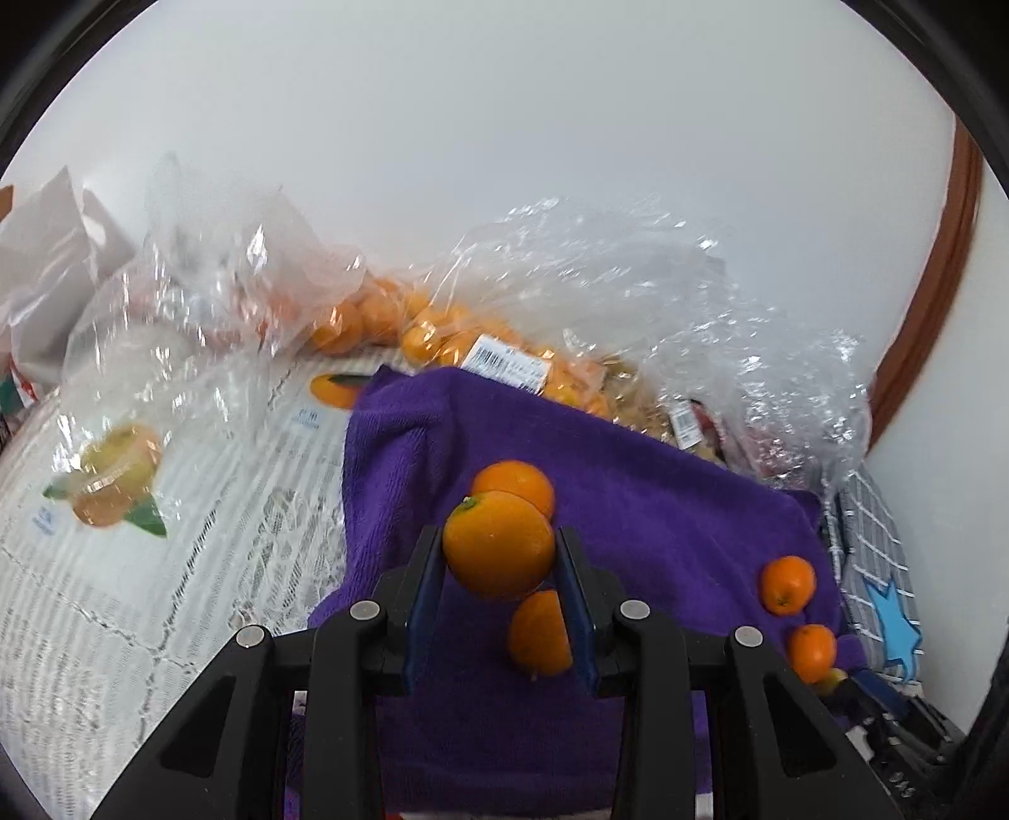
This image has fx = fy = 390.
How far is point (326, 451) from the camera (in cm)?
19.2
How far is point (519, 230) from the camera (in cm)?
27.9
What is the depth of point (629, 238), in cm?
28.7
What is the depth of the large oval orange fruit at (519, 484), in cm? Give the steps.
True size ≈ 3.8 cm
Edges: (479, 471), (554, 496)
Apparent size = √((554 − 479)² + (496 − 471)²) = 79 px
Distance = focal length × true size / apparent size = 390 × 3.8 / 79 = 18.8 cm
